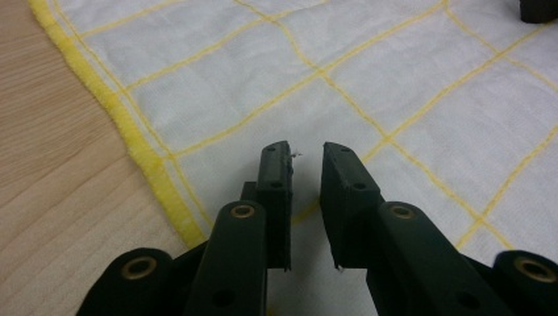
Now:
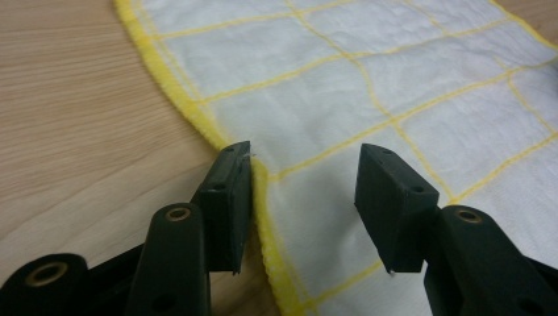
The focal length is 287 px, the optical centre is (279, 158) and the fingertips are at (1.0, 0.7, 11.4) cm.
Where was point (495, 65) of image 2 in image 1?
out of view
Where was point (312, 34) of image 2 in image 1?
[234, 5]
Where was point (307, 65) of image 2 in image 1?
[228, 35]
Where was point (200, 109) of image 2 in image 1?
[121, 99]
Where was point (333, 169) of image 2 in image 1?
[256, 131]
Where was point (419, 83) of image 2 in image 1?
[348, 30]
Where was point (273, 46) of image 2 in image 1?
[194, 24]
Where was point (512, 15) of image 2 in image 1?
out of view
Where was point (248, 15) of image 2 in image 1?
out of view
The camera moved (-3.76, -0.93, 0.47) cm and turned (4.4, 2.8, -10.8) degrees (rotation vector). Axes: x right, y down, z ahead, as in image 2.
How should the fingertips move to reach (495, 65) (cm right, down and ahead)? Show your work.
Match in image 1: out of view, so can't triangulate
Depth by eye ≈ 18.9 cm
Right of the camera ≈ 14.4 cm
Down from the camera ≈ -6.2 cm
Offset = (right, down, depth) - fingertips = (14.4, -6.2, 18.9) - (1.0, 0.7, 11.4) = (13.4, -6.9, 7.5) cm
Is that point where the fingertips would close? no
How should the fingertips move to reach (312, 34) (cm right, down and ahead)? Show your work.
Match in image 1: (234, 5)
Lens distortion: small
Without the rotation = (234, 5) rotated by (-4.4, -2.8, 10.8) degrees = (248, 25)
Parallax in x = 248 - 312 = -64 px
Pixels from centre = 248 - 279 = -31 px
Depth = (focal length * move right - pixels from centre * move ahead) / parallax = (287 * (-3.76) - (-31) * 0.47) / (-64) = (-1079.12 - (-14.57)) / (-64) = -1064.55 / (-64) = 16.6 cm
Right of the camera = (x - centre x) * depth / focal length = (312 - 279) * 16.6 / 287 = 1.9 cm
Down from the camera = (y - centre y) * depth / focal length = (34 - 158) * 16.6 / 287 = -7.2 cm
Offset = (right, down, depth) - fingertips = (1.9, -7.2, 16.6) - (1.0, 0.7, 11.4) = (0.9, -7.9, 5.2) cm
Is that point where the fingertips would close? no
